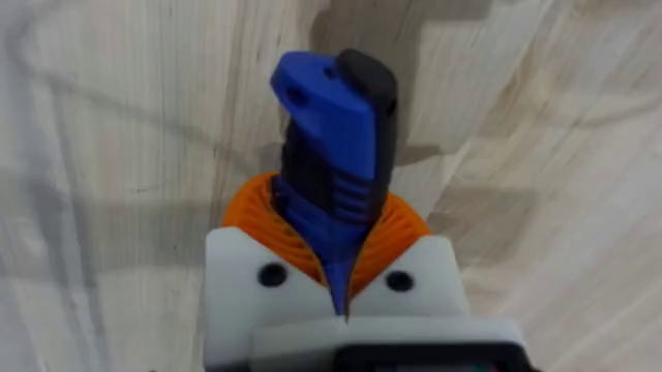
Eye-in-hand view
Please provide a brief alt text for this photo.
Robot gripper with a blue and black tool
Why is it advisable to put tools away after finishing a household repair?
Putting tools away makes them easier to find later and helps to prevent accidents.
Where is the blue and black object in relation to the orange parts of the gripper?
The blue and black object is between the two orange parts of the gripper.
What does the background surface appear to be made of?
The surface appears to be made of wood or a wood-patterned material.
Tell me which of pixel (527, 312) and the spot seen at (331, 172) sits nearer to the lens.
the spot seen at (331, 172)
